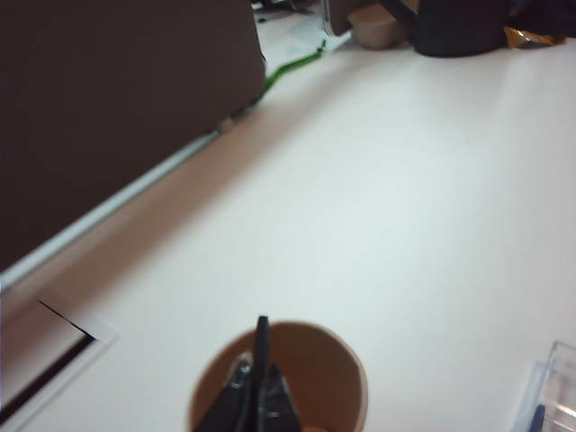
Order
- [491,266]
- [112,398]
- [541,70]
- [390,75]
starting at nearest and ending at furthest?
[112,398], [491,266], [541,70], [390,75]

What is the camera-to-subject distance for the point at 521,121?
467 mm

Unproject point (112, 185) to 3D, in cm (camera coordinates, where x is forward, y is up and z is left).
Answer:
(43.8, 3.3, 19.6)

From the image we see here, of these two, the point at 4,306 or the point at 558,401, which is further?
the point at 4,306

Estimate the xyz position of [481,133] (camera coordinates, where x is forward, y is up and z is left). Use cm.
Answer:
(46.2, 9.4, -21.0)

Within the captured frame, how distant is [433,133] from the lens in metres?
0.48

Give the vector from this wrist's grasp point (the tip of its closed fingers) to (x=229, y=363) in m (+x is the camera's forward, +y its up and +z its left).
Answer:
(0.094, -0.030, 0.021)

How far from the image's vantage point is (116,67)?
405 millimetres

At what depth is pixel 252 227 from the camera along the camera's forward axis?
15.80 inches

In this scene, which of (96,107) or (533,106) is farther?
(533,106)

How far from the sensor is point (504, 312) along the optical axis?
0.28 metres

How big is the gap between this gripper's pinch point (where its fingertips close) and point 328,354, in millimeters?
98

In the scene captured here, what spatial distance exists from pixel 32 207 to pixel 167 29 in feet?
0.75

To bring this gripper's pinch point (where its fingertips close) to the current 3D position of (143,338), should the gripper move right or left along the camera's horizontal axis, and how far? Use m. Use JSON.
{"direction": "left", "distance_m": 0.108}

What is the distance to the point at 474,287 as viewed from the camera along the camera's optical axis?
0.990 ft

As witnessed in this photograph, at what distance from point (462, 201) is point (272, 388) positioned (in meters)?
0.34

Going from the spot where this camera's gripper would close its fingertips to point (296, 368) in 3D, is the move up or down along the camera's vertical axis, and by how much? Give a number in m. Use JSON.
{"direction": "down", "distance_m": 0.037}

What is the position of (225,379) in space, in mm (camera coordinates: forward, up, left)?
(189, -75, 32)

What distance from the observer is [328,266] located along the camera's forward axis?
0.34 meters

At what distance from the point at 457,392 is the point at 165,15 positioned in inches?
17.31

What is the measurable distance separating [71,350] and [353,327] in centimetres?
21.8

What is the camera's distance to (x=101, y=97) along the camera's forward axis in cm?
40.1

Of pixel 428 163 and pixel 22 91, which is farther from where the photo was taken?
pixel 428 163

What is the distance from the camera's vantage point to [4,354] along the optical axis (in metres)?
0.33

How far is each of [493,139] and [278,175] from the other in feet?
0.79

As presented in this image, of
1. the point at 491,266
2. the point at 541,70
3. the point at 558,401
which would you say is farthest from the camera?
the point at 541,70

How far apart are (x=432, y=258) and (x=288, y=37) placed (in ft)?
2.31
